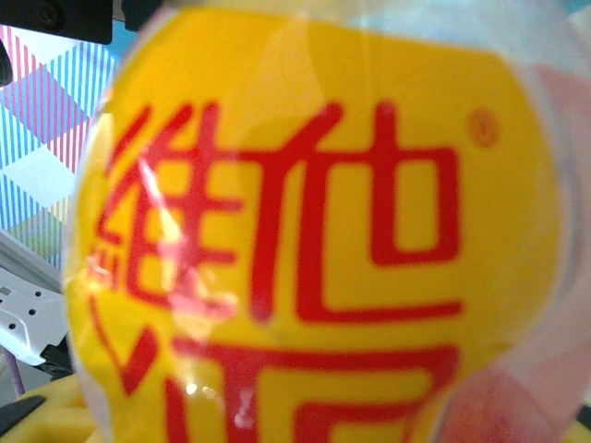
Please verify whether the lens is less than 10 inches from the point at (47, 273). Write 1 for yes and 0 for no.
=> 0
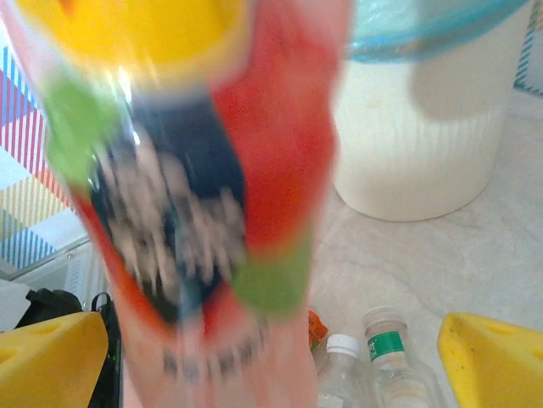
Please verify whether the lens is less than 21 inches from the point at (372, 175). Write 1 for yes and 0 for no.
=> 1
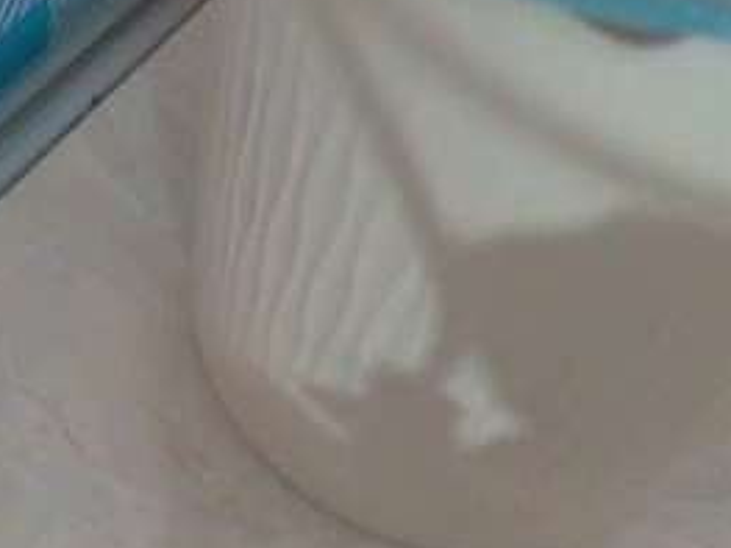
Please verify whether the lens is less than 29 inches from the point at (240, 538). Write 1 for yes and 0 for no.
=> 1
